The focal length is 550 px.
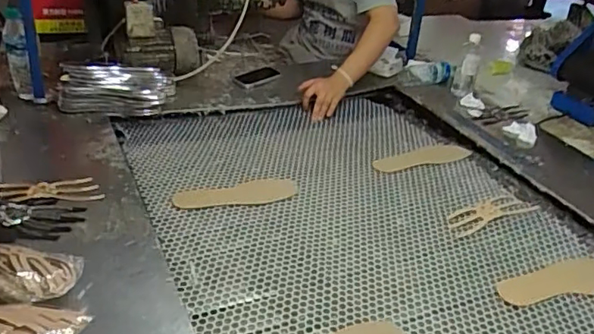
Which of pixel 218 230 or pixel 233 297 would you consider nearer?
pixel 233 297

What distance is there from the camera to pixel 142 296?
2.840 ft

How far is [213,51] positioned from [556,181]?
1.062 meters

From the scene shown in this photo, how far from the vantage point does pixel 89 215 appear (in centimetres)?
100.5

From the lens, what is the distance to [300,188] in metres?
1.202

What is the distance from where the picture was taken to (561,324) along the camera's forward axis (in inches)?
36.12

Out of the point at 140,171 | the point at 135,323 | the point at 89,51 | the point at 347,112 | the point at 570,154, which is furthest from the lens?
the point at 89,51

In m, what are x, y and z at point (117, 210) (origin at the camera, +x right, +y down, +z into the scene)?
(-0.335, 0.082, 1.032)

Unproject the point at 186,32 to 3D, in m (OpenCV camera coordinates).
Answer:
(-0.310, -0.375, 1.537)

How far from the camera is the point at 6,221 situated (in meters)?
0.934

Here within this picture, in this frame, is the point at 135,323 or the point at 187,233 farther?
the point at 187,233

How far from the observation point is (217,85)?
160.2 centimetres

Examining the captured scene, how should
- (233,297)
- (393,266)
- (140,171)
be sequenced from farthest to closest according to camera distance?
(140,171) > (393,266) > (233,297)

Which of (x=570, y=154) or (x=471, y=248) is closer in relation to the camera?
(x=471, y=248)

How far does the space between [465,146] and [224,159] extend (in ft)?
1.972

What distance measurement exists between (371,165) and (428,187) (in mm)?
149

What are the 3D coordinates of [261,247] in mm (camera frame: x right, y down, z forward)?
(-66, 151, 1032)

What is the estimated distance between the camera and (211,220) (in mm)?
1081

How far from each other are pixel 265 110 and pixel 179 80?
26.9 cm

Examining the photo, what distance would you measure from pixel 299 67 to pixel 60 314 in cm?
114.9

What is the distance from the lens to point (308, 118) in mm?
1514

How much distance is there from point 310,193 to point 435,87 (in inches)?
26.01

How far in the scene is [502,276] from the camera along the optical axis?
1.003m
